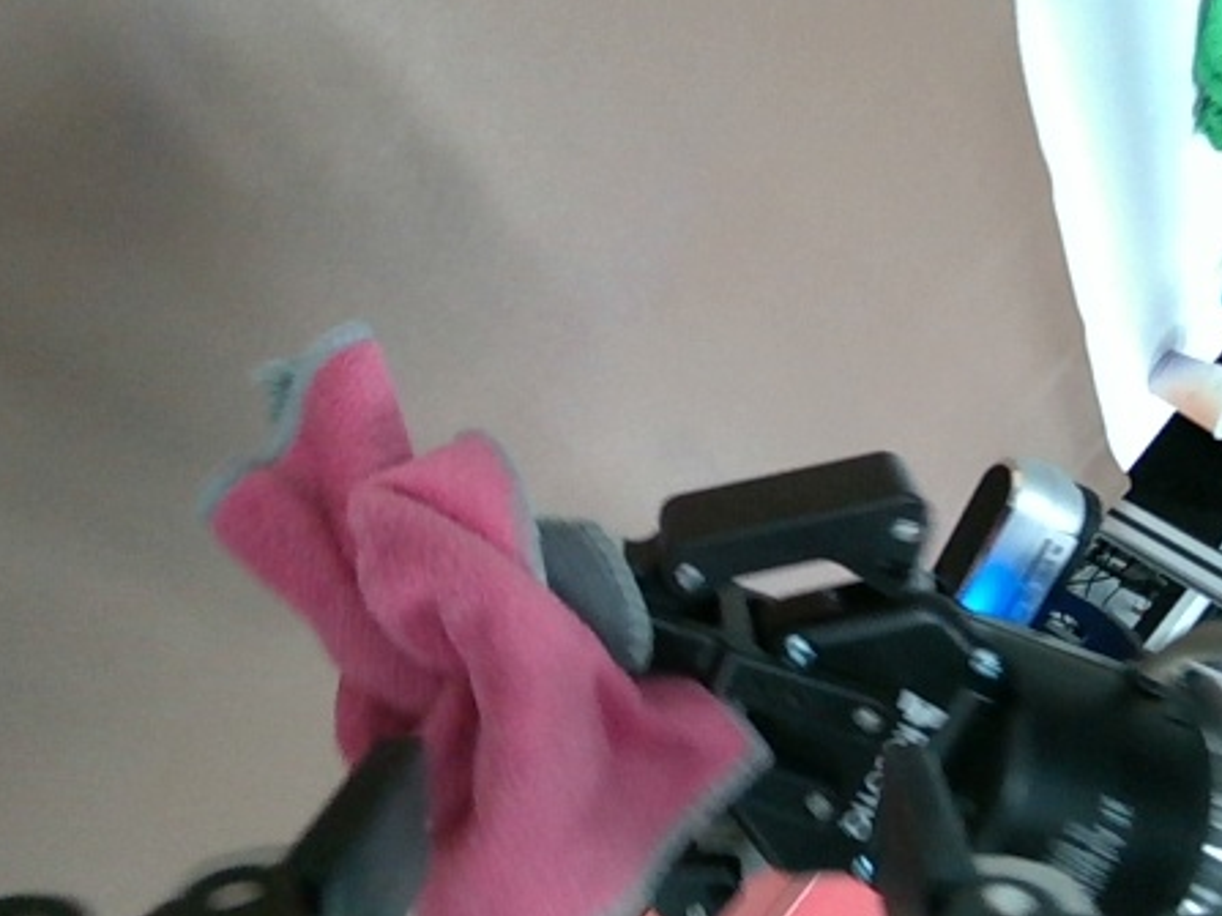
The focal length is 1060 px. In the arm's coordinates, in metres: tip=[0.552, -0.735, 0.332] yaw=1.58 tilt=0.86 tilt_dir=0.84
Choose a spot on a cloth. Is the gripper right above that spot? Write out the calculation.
Cloth: at (479, 690)
Going straight down, the gripper lands at: (507, 668)
Gap right in the picture ≈ -0.004 m
Gap up in the picture ≈ -0.004 m
Picture right, in the arm's axes = (cos(yaw), sin(yaw)) = (cos(1.58), sin(1.58)) = (-0.009, 1.000)
Picture up, in the arm's axes = (-sin(yaw), cos(yaw)) = (-1.000, -0.009)
Move = gap right × picture right + gap up × picture up = -0.004 × (-0.009, 1.000) + (-0.004) × (-1.000, -0.009) = (0.004, -0.004) m
Target = tip + move = (0.552, -0.735) + (0.004, -0.004) = (0.556, -0.739) m
Length of the move = √(0.004² + (-0.004)²) = 0.006 m
Lined up (within 0.02 m)? 0.006 < 0.02, so yes
